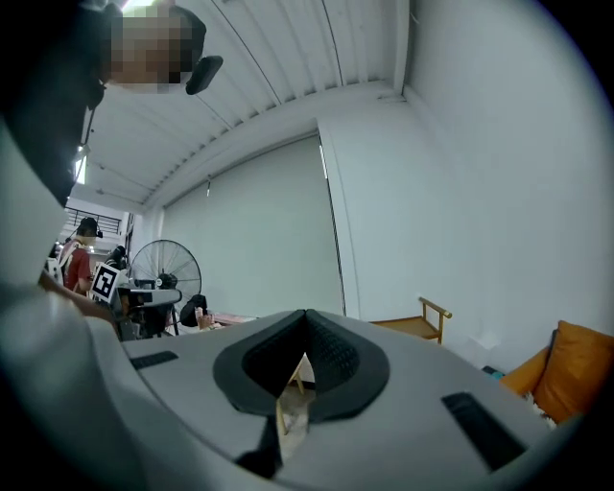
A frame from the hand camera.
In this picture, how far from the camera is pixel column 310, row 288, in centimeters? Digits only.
122.3
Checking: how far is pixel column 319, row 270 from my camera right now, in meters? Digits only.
1.219
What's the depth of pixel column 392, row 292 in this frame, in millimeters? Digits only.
882
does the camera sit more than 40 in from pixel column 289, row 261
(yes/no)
Yes
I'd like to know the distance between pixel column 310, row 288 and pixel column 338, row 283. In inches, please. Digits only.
9.6
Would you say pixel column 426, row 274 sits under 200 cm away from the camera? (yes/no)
Yes
